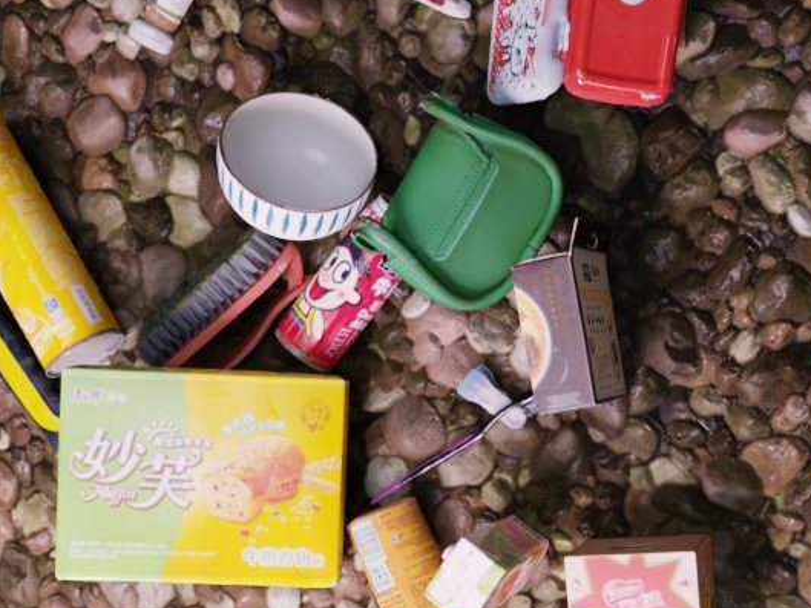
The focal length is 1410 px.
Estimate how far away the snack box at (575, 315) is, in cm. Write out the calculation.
Edges: (574, 218), (603, 403)
Physical size across the view ≈ 13.0 cm
Size in pixels = sqrt((603 - 574)^2 + (403 - 218)^2) = 187 px
Distance from the camera = focal length * physical size / size in pixels = 1410 * 13.0 / 187 = 98.0 cm
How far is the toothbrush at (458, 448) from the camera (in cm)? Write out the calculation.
Edges: (366, 503), (534, 403)
Physical size across the view ≈ 14.6 cm
Size in pixels = sqrt((534 - 366)^2 + (503 - 403)^2) = 196 px
Distance from the camera = focal length * physical size / size in pixels = 1410 * 14.6 / 196 = 105.0 cm
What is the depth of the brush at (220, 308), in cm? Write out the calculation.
Edges: (152, 366), (294, 243)
Physical size across the view ≈ 14.5 cm
Size in pixels = sqrt((294 - 152)^2 + (366 - 243)^2) = 188 px
Distance from the camera = focal length * physical size / size in pixels = 1410 * 14.5 / 188 = 108.8 cm
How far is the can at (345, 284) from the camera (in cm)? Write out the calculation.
Edges: (388, 201), (280, 342)
Physical size across the view ≈ 13.3 cm
Size in pixels = sqrt((388 - 280)^2 + (342 - 201)^2) = 178 px
Distance from the camera = focal length * physical size / size in pixels = 1410 * 13.3 / 178 = 105.4 cm
